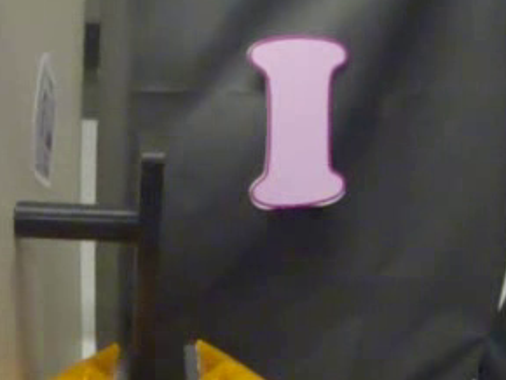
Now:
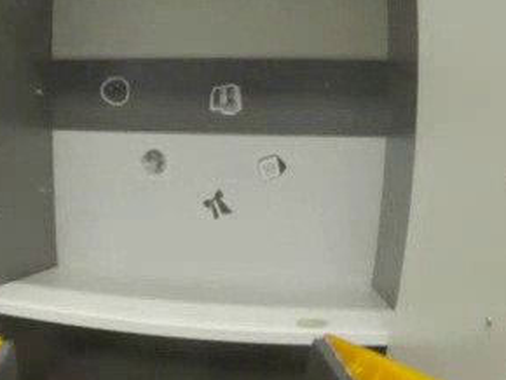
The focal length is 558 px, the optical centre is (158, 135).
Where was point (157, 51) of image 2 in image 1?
out of view
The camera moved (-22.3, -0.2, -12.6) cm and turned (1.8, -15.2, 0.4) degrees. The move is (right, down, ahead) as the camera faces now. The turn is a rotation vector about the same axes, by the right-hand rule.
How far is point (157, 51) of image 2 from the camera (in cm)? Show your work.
Match in image 1: out of view, so can't triangulate
Depth by eye ≈ 87.8 cm
